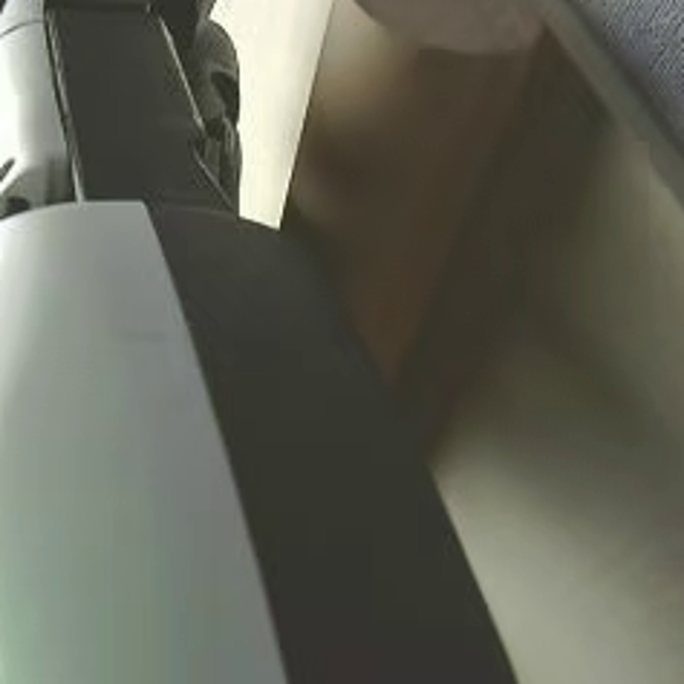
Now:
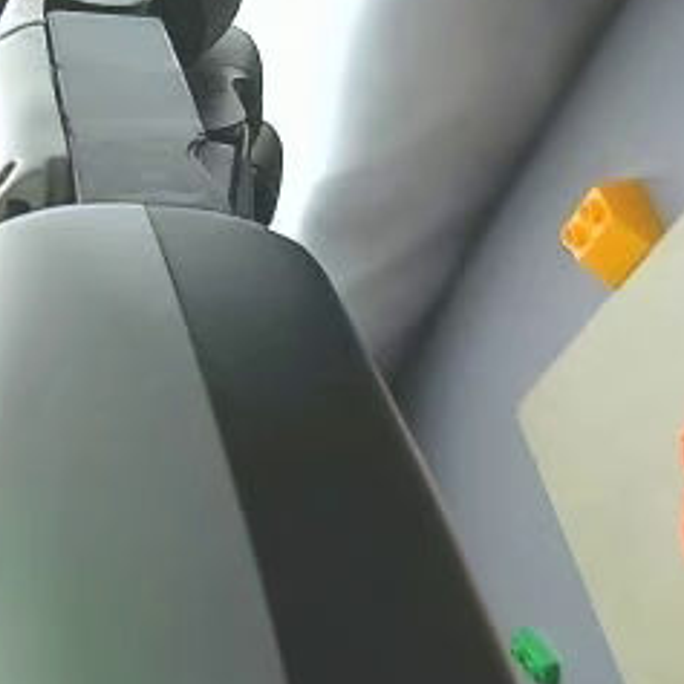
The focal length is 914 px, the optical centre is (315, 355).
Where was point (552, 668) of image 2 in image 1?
out of view
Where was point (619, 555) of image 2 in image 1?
hidden
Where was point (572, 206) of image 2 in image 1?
hidden
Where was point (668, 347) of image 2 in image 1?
hidden
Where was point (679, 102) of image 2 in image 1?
out of view
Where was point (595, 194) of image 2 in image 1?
hidden
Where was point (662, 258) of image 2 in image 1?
hidden
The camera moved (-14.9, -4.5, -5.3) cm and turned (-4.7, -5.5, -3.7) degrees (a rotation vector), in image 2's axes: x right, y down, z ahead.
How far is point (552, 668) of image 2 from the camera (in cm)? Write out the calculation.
In image 1: out of view, so can't triangulate
Estimated depth ≈ 46.5 cm
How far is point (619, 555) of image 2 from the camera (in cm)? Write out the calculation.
In image 1: hidden, so can't triangulate
Estimated depth ≈ 38.7 cm
